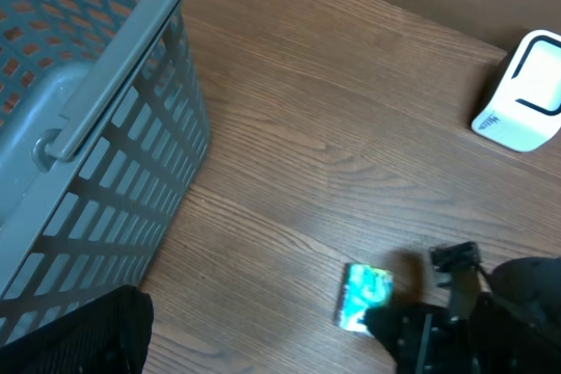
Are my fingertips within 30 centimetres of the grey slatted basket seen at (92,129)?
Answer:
yes
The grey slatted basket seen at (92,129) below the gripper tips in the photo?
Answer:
no
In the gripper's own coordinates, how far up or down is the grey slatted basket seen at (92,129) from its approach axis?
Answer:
2.6 centimetres up
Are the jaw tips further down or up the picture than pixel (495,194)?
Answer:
down
